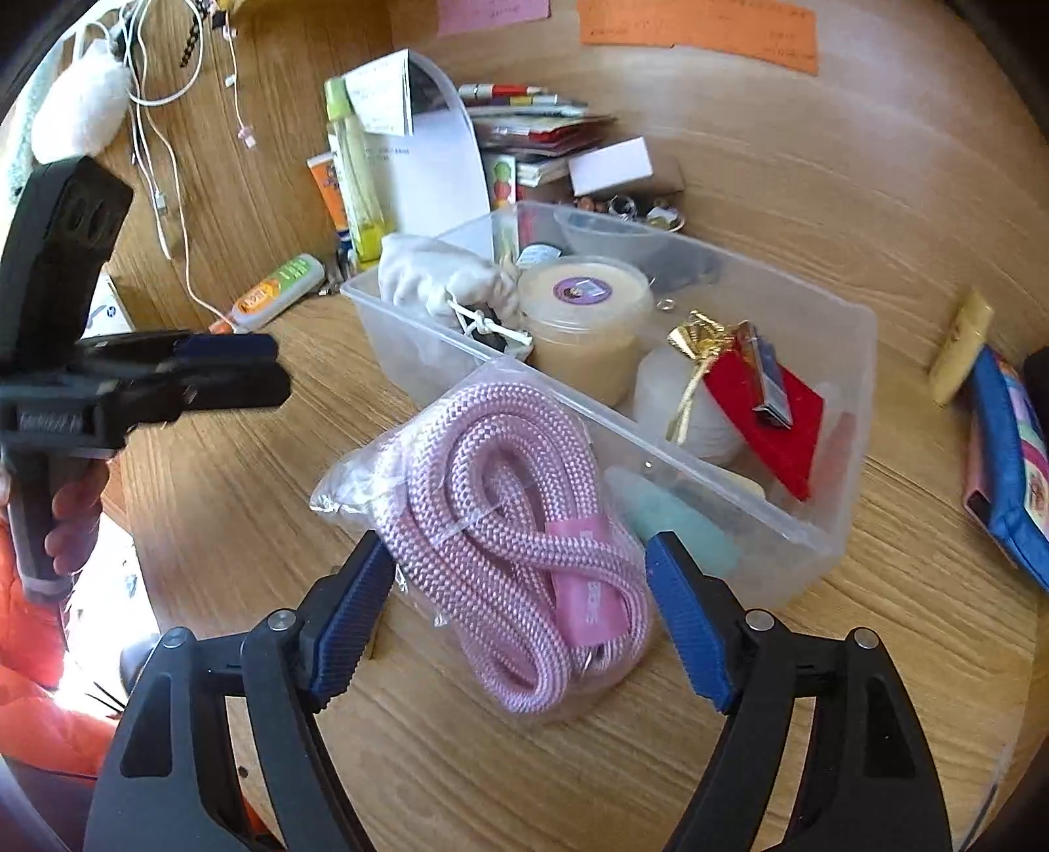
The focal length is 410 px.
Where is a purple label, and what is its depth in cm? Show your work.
Position in the image: (577, 291)
Endpoints: (553, 290), (612, 290)
Size in pixels = 612 - 553 = 59 px
Actual size ≈ 2.9 cm
Distance = focal length * actual size / size in pixels = 410 * 2.9 / 59 = 20.2 cm
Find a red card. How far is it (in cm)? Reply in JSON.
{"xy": [788, 451], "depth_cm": 14.5}
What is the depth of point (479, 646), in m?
0.11
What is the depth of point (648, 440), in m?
0.11
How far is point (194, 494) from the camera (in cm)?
21.3
